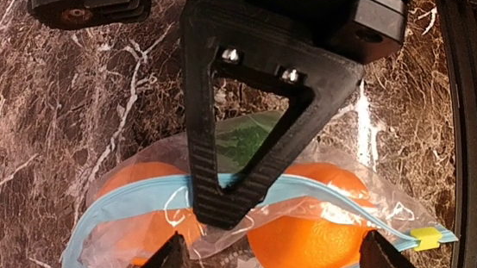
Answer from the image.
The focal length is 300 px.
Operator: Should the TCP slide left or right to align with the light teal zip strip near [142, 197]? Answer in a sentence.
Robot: With the gripper as reference, the light teal zip strip near [142, 197] sits to the left.
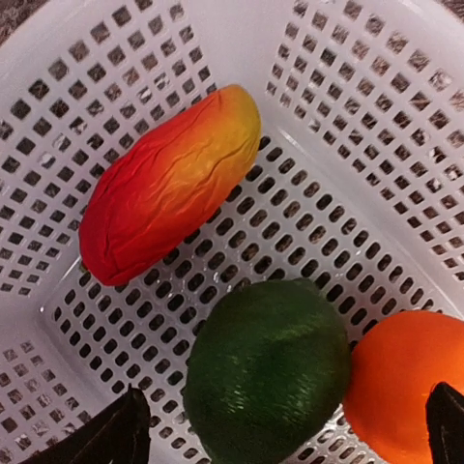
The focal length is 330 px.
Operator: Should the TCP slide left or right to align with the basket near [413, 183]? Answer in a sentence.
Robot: With the gripper as reference, the basket near [413, 183] sits to the right.
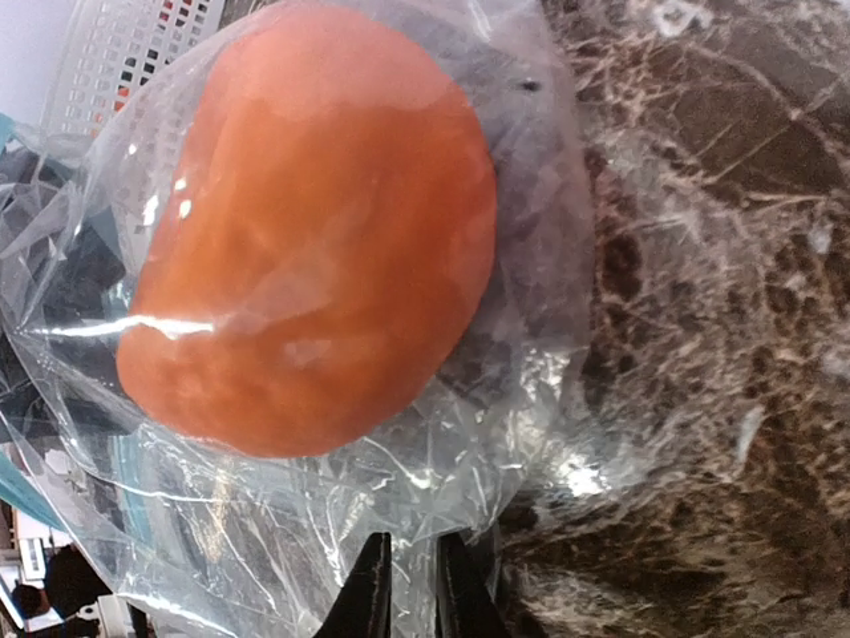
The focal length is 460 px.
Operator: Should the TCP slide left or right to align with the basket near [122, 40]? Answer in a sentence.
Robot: With the gripper as reference, the basket near [122, 40] sits to the left.
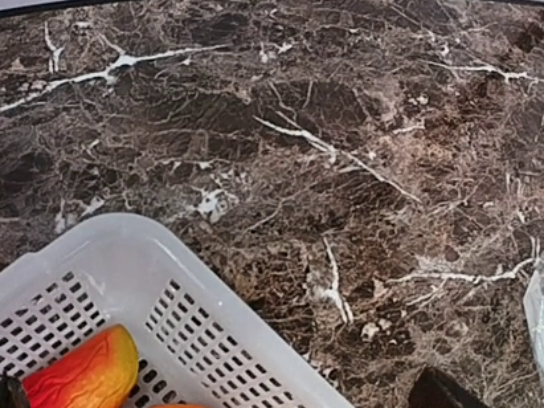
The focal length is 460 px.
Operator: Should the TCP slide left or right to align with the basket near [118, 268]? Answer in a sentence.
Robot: With the gripper as reference, the basket near [118, 268] sits to the left.
